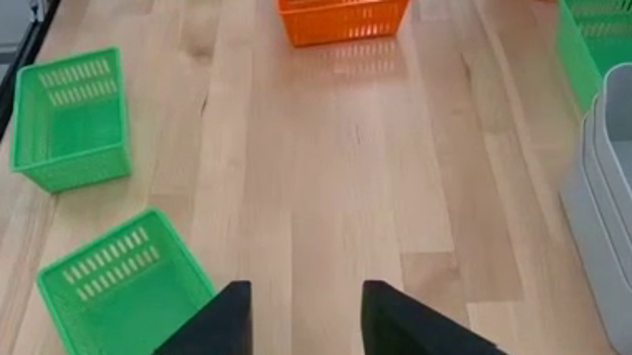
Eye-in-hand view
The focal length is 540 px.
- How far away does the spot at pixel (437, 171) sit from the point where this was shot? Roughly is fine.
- I'd estimate 53cm.
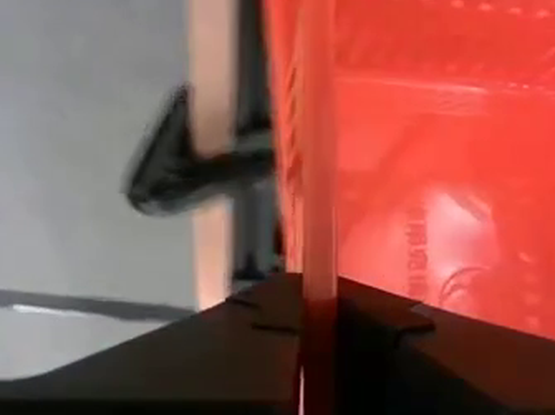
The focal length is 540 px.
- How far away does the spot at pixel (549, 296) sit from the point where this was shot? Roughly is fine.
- I'd estimate 18cm.
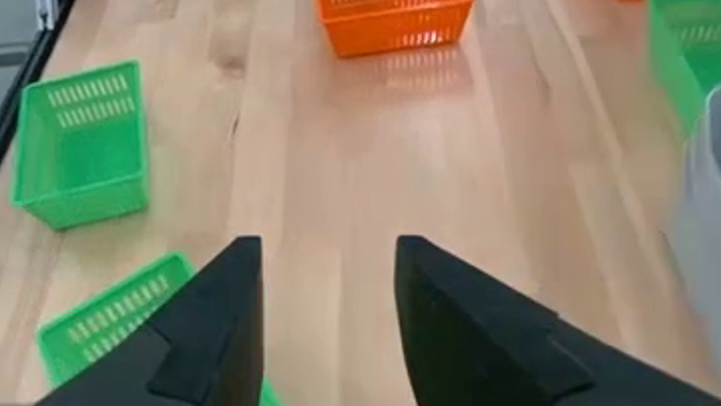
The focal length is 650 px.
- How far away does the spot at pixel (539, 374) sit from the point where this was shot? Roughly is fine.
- I'd estimate 7cm.
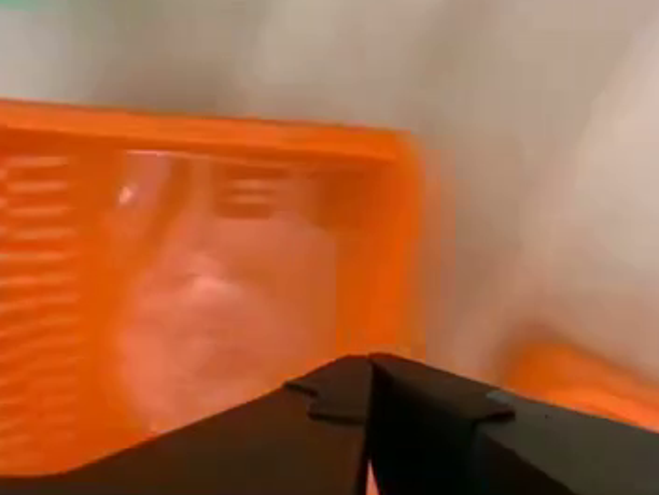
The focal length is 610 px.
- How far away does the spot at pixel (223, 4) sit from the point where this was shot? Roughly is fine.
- I'd estimate 17cm.
